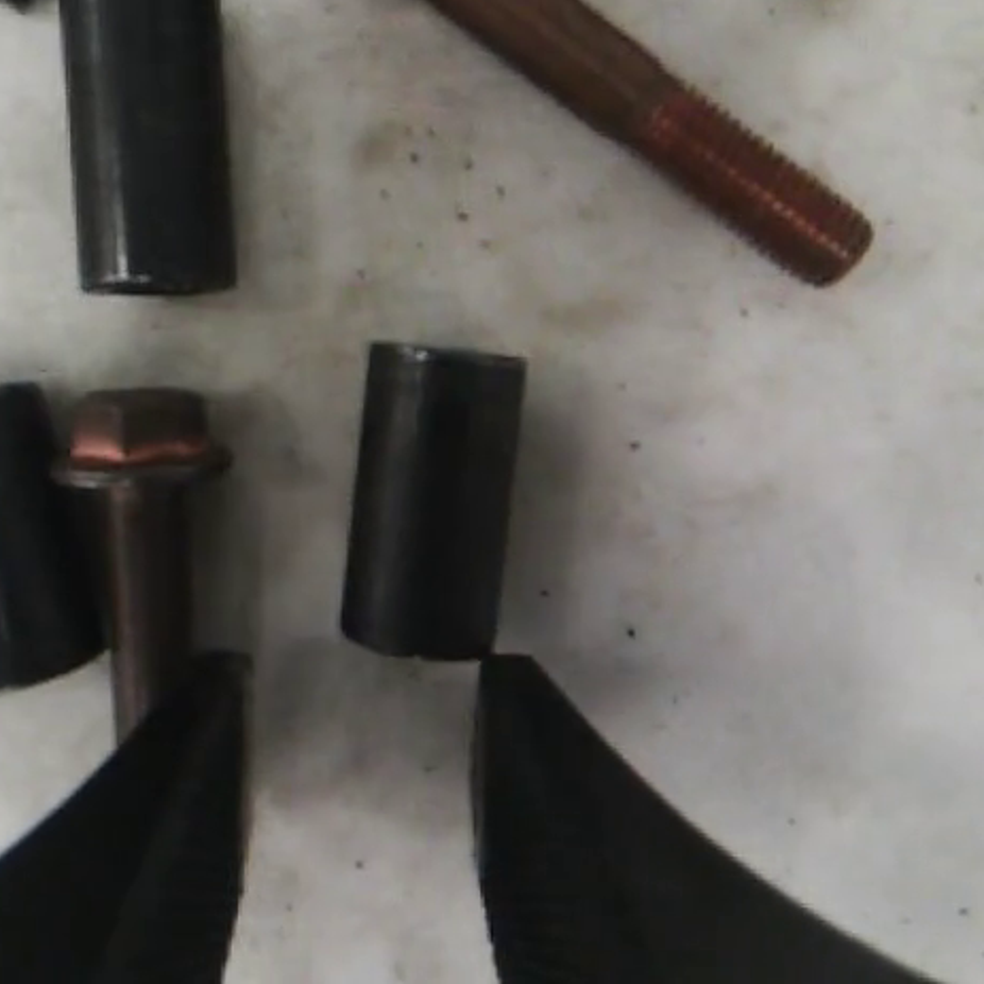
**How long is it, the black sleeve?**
3.3 cm.

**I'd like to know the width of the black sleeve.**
1.7 cm.

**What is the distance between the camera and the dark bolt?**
12.2 cm.

